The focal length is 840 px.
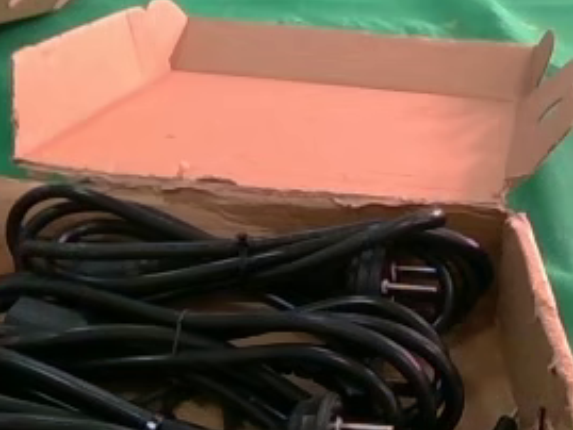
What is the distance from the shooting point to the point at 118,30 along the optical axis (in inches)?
19.57

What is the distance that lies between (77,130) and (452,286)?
0.224 m

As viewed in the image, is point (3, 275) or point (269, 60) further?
point (269, 60)

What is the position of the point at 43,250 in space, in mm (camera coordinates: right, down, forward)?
(-99, 14, 354)

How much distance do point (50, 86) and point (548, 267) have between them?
263mm

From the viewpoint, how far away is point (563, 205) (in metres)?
0.411

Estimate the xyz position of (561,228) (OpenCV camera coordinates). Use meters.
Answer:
(0.133, 0.007, 0.396)

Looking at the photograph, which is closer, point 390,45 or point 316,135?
point 316,135

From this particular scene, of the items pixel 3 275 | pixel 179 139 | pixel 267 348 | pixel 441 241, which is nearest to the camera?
pixel 267 348

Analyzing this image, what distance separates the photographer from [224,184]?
37.8cm

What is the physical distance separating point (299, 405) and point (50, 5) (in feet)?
1.411

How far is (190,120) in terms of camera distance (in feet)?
1.547

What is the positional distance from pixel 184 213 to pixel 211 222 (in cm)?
1.3

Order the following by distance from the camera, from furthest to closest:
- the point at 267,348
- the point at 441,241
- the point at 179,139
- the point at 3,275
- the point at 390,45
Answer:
the point at 390,45, the point at 179,139, the point at 3,275, the point at 441,241, the point at 267,348

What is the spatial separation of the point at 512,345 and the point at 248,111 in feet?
0.761

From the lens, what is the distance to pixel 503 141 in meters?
0.441

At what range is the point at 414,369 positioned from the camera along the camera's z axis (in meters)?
0.290

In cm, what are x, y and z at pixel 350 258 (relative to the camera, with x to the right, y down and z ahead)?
(2.5, 1.6, 32.1)

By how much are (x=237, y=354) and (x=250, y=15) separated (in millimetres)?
377

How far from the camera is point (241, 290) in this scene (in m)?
0.340

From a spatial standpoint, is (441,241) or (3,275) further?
(3,275)

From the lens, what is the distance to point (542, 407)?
26.3 cm

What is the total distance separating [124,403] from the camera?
0.948ft
